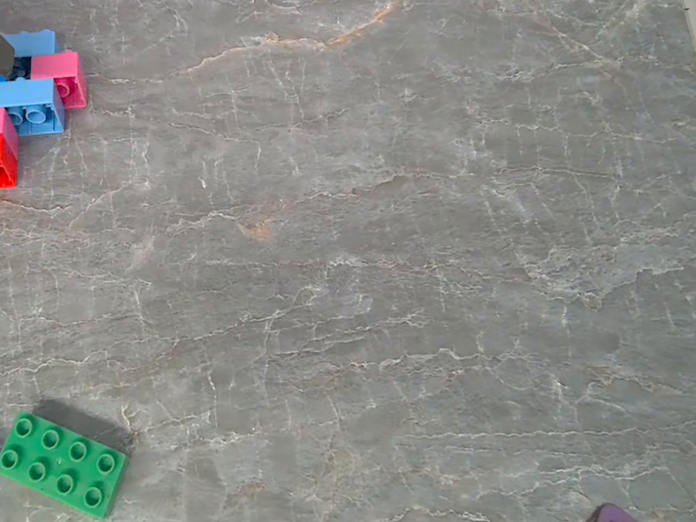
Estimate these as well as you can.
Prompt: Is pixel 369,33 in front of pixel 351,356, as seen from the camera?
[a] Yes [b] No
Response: b

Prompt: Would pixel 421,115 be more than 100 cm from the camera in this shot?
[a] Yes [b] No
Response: b

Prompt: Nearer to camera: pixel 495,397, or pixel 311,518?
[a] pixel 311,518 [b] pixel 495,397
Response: a

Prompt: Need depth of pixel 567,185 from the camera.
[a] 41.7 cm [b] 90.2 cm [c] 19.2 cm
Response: a

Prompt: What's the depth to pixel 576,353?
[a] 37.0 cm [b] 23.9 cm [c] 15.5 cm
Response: a

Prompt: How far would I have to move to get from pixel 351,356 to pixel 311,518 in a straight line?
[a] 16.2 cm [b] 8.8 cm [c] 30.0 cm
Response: b

